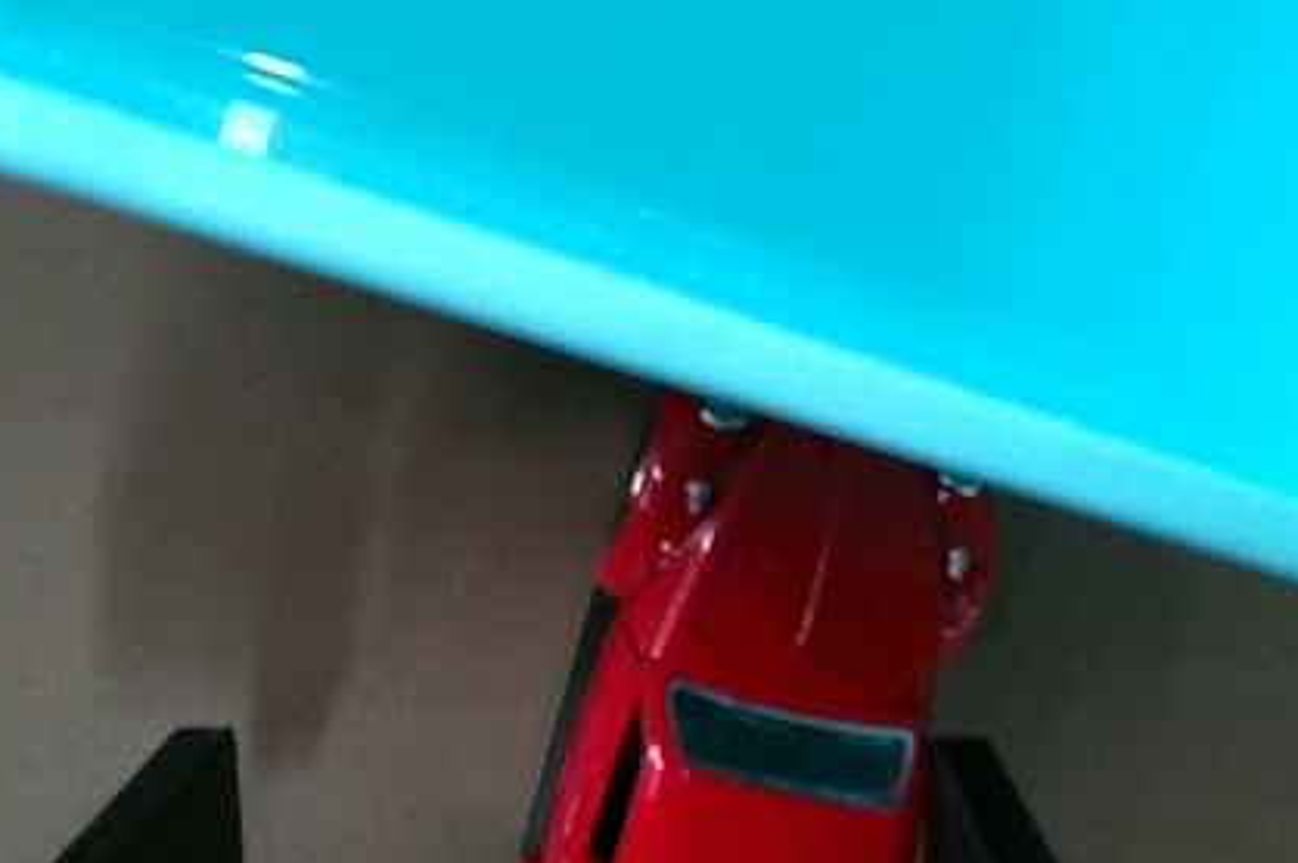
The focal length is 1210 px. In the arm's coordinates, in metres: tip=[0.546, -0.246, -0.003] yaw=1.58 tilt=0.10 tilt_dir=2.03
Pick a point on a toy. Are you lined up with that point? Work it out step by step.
Toy: pixel (721, 827)
Spot straight below the gripper: (593, 764)
Gap right in the image ~ 0.013 m
Gap up in the image ~ 0.006 m (measured parallel to the ground, though from here the point appears below the landing spot)
Image right, in the arm's axes = (cos(yaw), sin(yaw)) = (cos(1.58), sin(1.58)) = (-0.009, 1.000)
Image up, in the arm's axes = (-sin(yaw), cos(yaw)) = (-1.000, -0.009)
Move = gap right * image right + gap up * image up = 0.013 * (-0.009, 1.000) + 0.006 * (-1.000, -0.009) = (-0.006, 0.013) m
Target = tip + move = (0.546, -0.246) + (-0.006, 0.013) = (0.540, -0.233) m
Length of the move = sqrt((-0.006)**2 + 0.013**2) = 0.014 m
Lined up (within 0.02 m)? 0.014 < 0.02, so yes
